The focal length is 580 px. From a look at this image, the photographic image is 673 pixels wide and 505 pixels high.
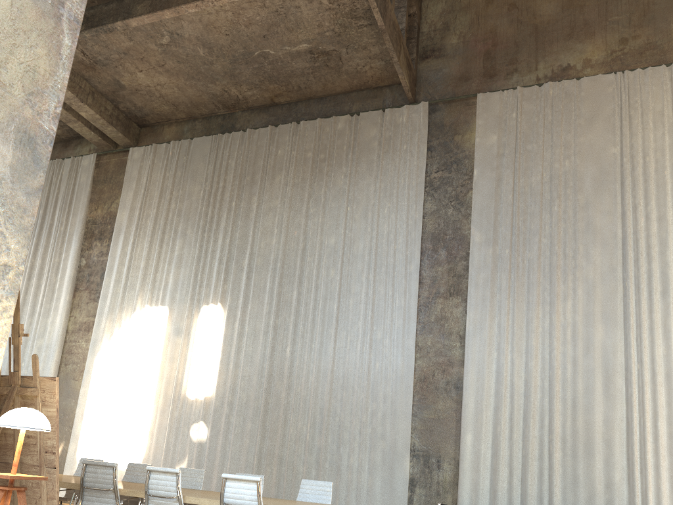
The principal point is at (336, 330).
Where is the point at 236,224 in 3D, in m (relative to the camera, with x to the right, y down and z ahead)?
(-2.22, -2.36, 12.86)

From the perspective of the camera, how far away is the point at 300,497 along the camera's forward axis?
720 centimetres

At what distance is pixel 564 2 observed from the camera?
37.7 ft

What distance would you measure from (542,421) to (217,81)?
9.88 metres

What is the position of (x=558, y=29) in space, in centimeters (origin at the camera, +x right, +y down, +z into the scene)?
(438, -592, 1138)

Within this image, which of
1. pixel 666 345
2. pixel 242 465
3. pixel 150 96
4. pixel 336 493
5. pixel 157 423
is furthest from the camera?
pixel 150 96

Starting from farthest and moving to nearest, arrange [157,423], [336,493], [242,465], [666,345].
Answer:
1. [157,423]
2. [242,465]
3. [336,493]
4. [666,345]

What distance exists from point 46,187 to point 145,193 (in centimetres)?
345

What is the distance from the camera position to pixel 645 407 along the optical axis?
8925 millimetres

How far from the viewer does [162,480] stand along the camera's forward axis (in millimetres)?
5791

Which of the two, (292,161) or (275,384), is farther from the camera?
(292,161)

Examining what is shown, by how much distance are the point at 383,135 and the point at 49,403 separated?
9.93 meters

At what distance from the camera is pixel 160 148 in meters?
14.3

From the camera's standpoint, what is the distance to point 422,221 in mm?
11362

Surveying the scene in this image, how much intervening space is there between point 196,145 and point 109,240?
319cm

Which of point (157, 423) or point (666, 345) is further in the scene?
point (157, 423)

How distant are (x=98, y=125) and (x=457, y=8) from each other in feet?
28.7

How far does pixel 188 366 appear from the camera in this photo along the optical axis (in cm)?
1228

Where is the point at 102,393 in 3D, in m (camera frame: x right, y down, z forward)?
(-5.22, 1.40, 12.86)

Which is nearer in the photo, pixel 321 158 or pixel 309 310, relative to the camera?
pixel 309 310

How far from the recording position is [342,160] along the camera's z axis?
12.2 metres

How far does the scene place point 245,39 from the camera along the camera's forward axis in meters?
11.5

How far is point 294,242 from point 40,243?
24.3ft
